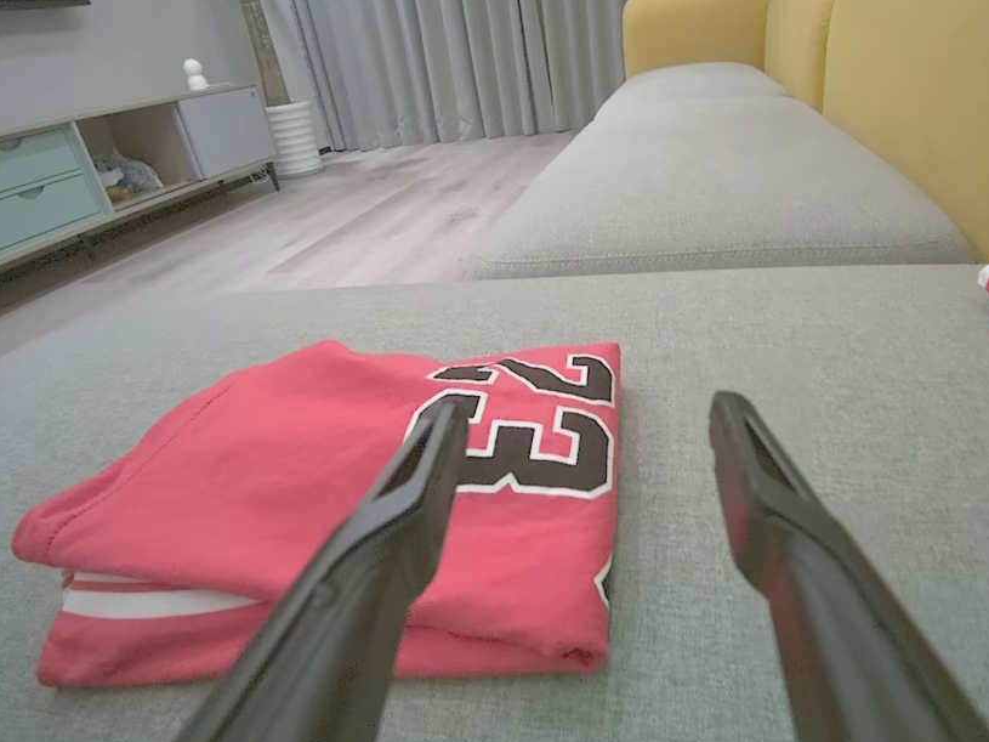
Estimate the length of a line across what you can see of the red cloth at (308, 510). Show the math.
Real span ≈ 21.9 cm
Opposite edges: (24, 519), (614, 502)
Apparent span = √((614 - 24)² + (519 - 502)²) = 590 px
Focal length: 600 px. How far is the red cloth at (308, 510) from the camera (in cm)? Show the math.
Distance = focal length × real span / apparent span = 600 × 21.9 / 590 = 22.3 cm
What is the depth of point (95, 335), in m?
0.494
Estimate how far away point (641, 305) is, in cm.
39.6
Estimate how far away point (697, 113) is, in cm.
121.4
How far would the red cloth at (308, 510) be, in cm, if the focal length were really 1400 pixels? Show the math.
Distance = focal length × real span / apparent span = 1400 × 21.9 / 590 = 52.0 cm
